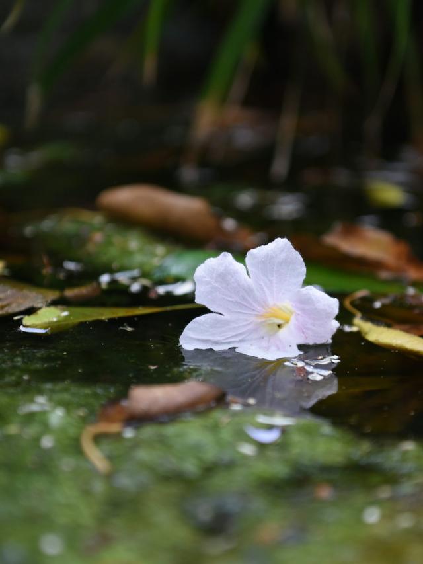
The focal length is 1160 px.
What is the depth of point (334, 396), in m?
0.36
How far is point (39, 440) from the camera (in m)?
0.33
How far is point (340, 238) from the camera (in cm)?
51.1
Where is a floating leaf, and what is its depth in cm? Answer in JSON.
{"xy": [86, 314], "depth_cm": 41.2}
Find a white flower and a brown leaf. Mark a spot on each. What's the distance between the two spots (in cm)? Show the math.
White flower: at (259, 305), depth ~ 38.3 cm
Brown leaf: at (172, 215), depth ~ 54.6 cm
Gap in the image plane ~ 5.2 cm
Depth gap = 54.6 - 38.3 = 16.3 cm
Total distance = sqrt(gap in the image plane**2 + depth gap**2) = sqrt(5.2**2 + 16.3**2) = 17.1 cm
